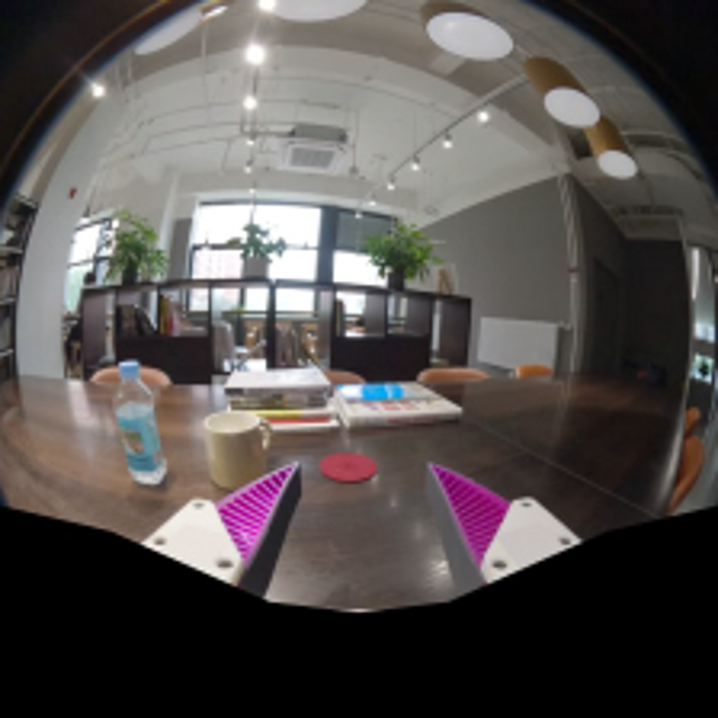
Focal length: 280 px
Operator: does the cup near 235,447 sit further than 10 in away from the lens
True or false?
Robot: True.
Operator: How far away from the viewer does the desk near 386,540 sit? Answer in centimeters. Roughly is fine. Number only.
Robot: 26
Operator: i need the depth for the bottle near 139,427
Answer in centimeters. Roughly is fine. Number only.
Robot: 27
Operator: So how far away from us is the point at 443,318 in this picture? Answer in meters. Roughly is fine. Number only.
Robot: 2.43
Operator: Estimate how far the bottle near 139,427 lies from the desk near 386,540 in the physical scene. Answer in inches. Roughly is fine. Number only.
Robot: 13
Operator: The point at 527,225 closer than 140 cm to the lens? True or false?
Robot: False.
